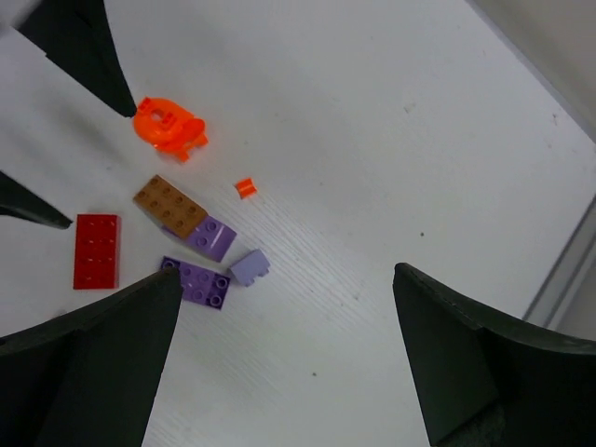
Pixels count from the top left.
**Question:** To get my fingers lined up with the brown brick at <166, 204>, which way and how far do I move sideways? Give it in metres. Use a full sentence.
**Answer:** Seen from the wrist camera, the brown brick at <166, 204> is offset from the fingertips by 0.113 m to the left.

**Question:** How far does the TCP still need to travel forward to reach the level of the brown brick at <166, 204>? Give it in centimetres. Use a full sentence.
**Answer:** The fingertips would come level with the brown brick at <166, 204> after a forward move of 14.4 cm.

